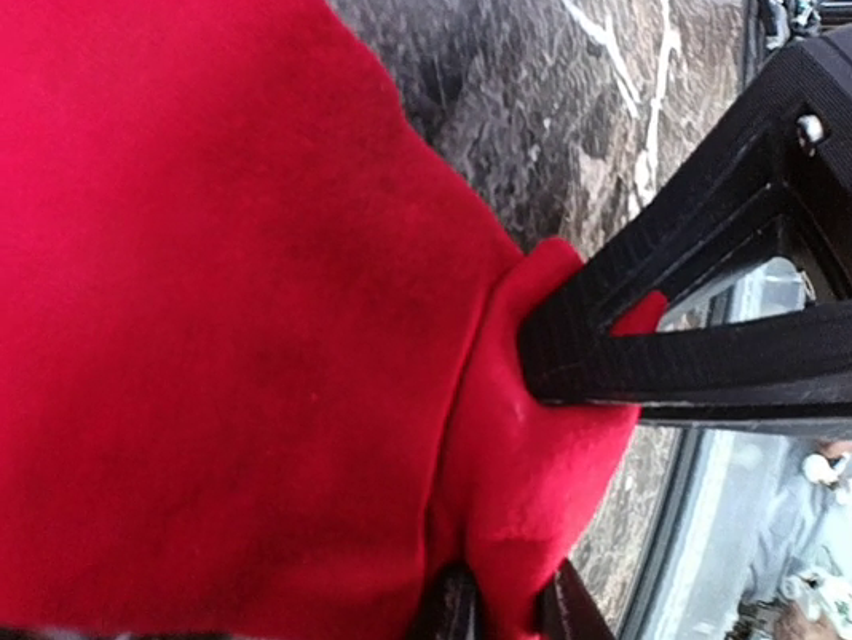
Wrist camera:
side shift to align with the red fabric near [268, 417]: Left: 31 millimeters
